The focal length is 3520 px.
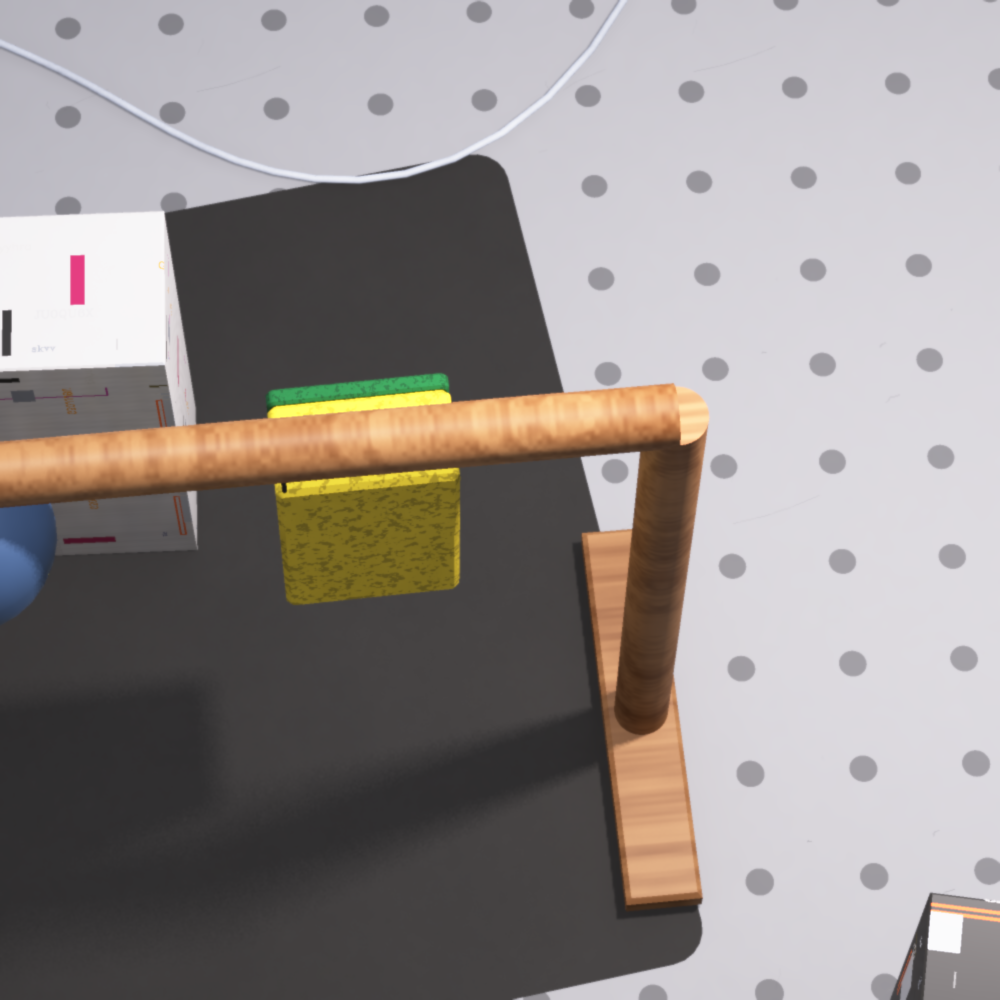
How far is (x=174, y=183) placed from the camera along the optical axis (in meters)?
1.521

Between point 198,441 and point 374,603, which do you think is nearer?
point 198,441

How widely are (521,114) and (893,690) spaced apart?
0.307m

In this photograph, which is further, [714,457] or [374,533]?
[714,457]

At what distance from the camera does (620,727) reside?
4.607 ft

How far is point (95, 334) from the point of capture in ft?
4.262

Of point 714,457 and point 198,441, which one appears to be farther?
point 714,457

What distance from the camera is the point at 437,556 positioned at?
1.247m

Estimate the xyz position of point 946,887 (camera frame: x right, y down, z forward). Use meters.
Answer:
(0.176, 0.153, 1.390)

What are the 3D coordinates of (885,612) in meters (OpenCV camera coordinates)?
(0.158, 0.046, 1.439)

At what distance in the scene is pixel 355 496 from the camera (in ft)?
3.915

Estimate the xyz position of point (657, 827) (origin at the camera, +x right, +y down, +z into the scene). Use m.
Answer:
(0.062, 0.129, 1.387)

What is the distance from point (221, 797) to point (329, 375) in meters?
0.192

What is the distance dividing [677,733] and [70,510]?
0.847 ft

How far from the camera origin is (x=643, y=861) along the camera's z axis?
1.381m

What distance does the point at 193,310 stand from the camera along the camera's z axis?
58.85 inches

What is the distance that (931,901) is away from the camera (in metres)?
1.171

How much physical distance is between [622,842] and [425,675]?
109 millimetres

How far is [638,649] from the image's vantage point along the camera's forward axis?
1325 millimetres

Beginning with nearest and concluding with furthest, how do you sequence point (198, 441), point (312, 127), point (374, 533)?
1. point (198, 441)
2. point (374, 533)
3. point (312, 127)

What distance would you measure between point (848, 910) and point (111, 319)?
1.219ft

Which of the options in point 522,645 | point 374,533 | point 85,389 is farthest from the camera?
point 522,645

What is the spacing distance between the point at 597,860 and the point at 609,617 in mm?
100
